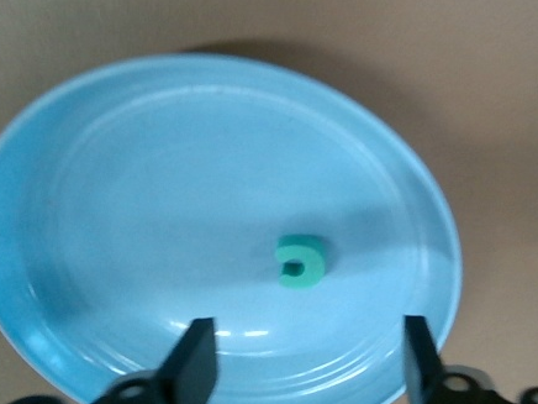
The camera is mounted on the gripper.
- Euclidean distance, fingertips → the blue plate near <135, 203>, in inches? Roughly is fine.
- roughly 4 in
